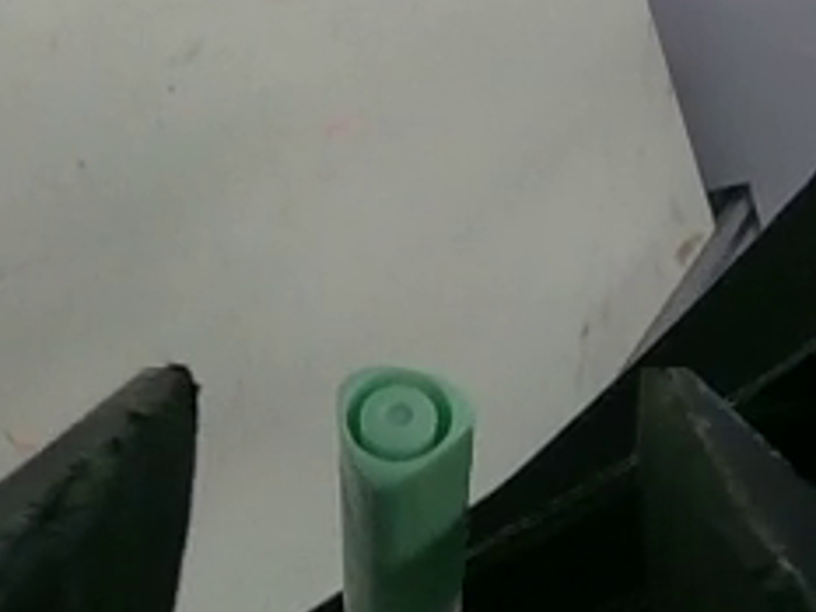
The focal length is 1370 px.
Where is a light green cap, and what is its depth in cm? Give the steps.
Position in the image: (408, 424)
Opposite edges: (344, 503), (467, 503)
Size in the image = 467 − 344 = 123 px
Real size ≈ 1.1 cm
Distance = focal length × real size ÷ size in the image = 1370 × 1.1 ÷ 123 = 12.3 cm
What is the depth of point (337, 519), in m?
0.43
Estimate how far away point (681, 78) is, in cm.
82.7
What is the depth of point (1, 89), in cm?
34.0
